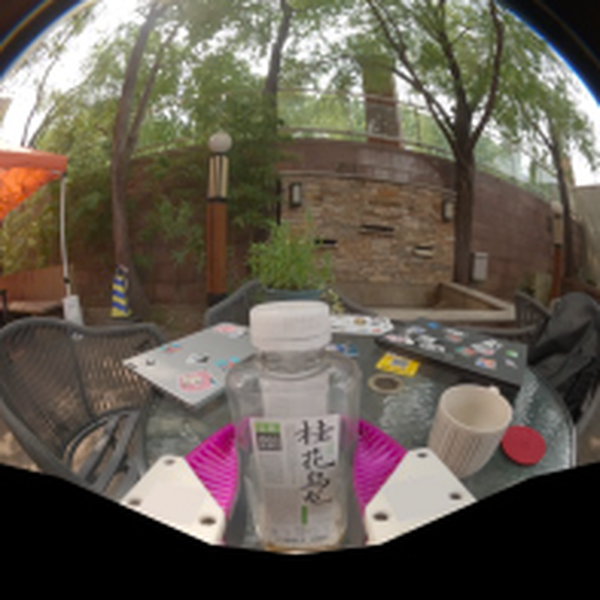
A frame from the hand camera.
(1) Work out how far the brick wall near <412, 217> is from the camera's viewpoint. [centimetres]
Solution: 350.4 cm
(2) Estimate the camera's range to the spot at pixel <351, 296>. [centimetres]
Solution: 366.3 cm
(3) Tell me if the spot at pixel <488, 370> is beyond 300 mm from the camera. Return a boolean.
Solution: true
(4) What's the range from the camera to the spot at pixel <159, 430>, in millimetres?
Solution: 295 mm
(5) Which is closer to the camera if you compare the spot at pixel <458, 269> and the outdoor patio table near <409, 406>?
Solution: the outdoor patio table near <409, 406>
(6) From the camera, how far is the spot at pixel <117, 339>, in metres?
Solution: 0.718 m
